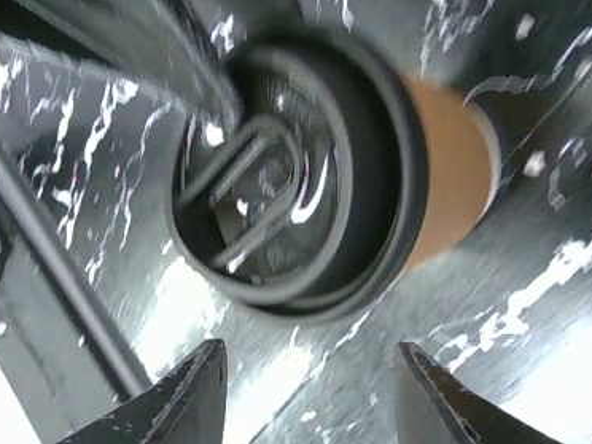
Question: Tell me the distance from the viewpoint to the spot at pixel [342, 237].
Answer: 157 mm

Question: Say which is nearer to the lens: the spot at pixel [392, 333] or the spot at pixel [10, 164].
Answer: the spot at pixel [392, 333]

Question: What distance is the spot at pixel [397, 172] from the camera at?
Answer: 162 mm

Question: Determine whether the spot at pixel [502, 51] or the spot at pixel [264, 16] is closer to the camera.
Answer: the spot at pixel [264, 16]

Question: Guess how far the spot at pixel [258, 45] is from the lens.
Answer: 174 mm

